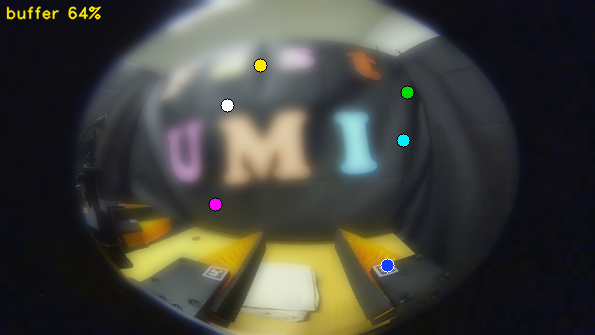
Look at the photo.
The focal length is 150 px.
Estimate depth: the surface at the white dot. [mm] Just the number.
603
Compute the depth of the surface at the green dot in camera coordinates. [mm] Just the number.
531
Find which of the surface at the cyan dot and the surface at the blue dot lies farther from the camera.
surface at the cyan dot
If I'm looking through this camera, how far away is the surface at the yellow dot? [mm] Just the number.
587
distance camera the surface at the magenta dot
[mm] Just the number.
650
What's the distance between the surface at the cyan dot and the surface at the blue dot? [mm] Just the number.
661
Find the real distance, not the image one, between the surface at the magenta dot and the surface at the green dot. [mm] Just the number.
1202
